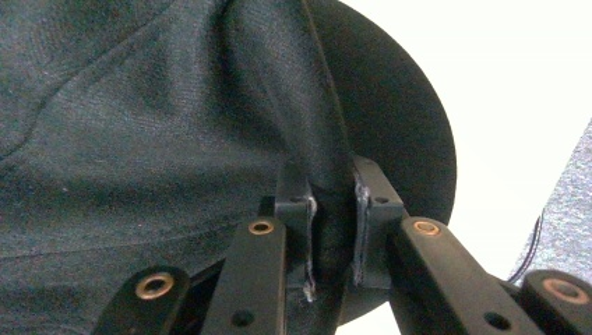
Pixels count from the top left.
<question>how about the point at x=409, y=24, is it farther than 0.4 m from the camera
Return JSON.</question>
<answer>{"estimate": false}</answer>
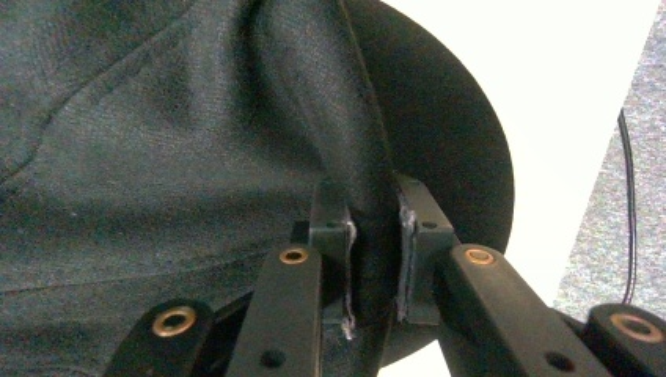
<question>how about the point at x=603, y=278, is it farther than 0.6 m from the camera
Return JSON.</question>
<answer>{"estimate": true}</answer>
